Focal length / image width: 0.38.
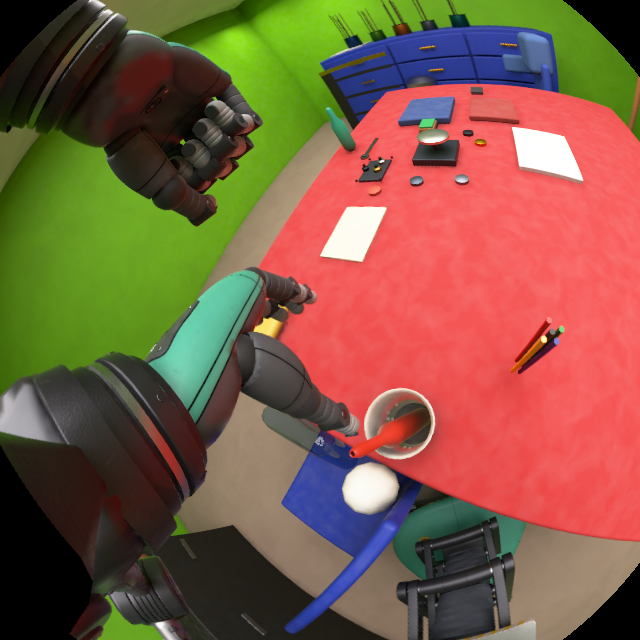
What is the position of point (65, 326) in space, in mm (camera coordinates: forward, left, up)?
(1427, 2495, -64)

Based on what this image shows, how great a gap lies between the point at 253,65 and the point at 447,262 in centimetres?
386.2

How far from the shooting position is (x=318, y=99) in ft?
9.095

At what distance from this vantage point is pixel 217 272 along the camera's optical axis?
2576mm

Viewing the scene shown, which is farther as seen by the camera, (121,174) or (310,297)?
(310,297)

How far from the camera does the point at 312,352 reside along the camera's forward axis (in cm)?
56.5

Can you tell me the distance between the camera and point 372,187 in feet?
2.241

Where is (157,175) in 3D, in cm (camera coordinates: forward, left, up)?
(9.1, 8.6, 7.6)

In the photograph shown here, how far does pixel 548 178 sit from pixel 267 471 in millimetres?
1914

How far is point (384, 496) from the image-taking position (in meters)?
0.330

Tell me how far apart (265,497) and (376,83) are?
376.1 centimetres

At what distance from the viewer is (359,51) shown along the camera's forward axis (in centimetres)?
131.3

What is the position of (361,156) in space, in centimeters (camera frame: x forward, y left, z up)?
(81.0, -16.7, 65.7)

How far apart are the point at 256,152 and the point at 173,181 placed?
3.340m

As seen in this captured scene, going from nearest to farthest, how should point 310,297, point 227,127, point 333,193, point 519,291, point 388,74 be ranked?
point 227,127 < point 310,297 < point 519,291 < point 333,193 < point 388,74

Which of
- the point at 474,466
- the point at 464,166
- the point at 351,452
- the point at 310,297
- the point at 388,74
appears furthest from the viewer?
the point at 388,74

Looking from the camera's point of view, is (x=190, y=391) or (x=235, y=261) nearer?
(x=190, y=391)

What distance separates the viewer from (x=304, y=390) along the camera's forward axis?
11.3 centimetres

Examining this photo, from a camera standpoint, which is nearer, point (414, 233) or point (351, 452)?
point (351, 452)

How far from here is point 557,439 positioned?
23.4cm

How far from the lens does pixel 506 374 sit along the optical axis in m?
0.335

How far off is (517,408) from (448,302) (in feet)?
0.825

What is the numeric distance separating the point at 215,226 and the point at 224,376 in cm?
294.7
